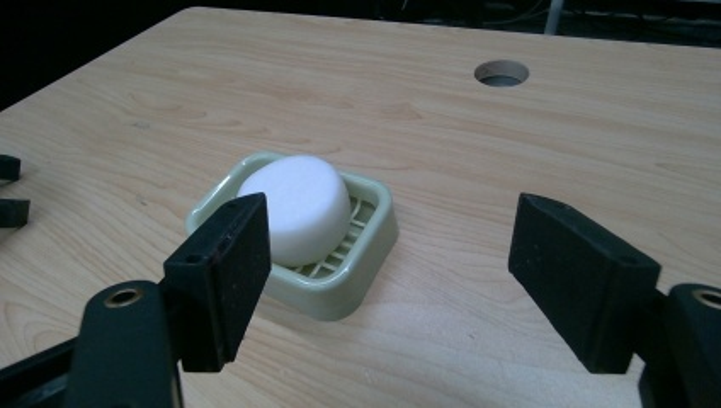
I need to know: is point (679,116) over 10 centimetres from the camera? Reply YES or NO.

YES.

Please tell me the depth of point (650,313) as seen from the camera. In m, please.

Its depth is about 0.066 metres.

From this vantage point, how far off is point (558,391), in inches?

6.7 inches, roughly.

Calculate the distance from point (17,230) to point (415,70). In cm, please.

That's roughly 38.4 centimetres.

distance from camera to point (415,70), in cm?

The depth is 37.7 centimetres.

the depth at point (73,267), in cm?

Approximately 26.7 centimetres.

